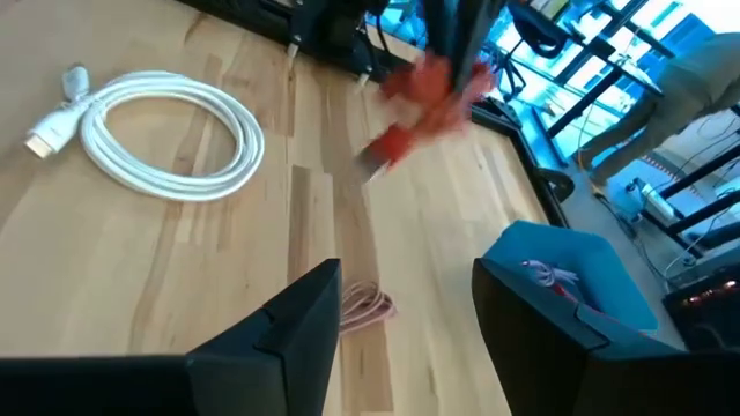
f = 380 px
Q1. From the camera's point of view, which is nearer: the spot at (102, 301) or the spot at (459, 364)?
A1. The spot at (102, 301)

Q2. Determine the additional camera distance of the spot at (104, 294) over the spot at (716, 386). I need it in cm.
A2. 20 centimeters

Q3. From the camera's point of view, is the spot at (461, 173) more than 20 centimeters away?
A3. Yes

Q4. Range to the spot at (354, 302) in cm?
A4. 32 centimeters

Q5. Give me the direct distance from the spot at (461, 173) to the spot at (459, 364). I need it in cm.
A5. 28 centimeters

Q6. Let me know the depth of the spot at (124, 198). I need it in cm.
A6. 28 centimeters

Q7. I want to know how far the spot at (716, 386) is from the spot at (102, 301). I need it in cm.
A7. 29 centimeters

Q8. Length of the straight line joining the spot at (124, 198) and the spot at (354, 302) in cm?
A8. 20 centimeters

